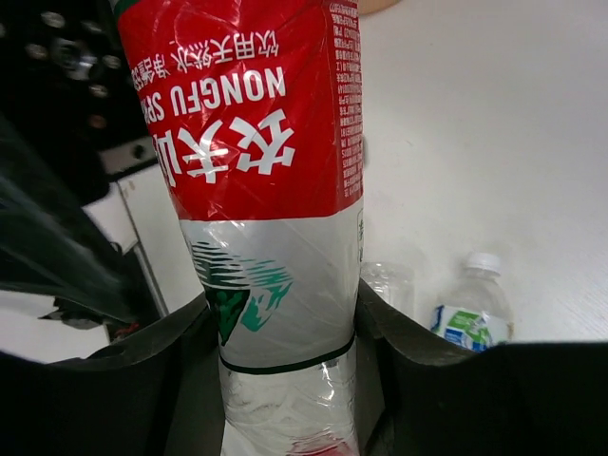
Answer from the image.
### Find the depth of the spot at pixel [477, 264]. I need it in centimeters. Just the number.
34.8

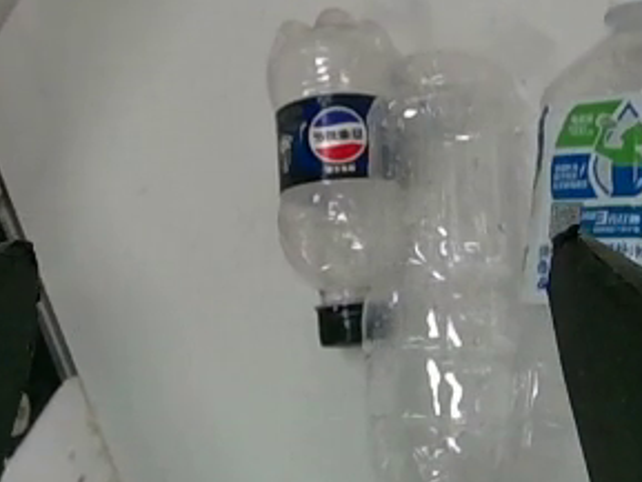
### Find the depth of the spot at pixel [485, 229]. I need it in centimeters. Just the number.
38.3

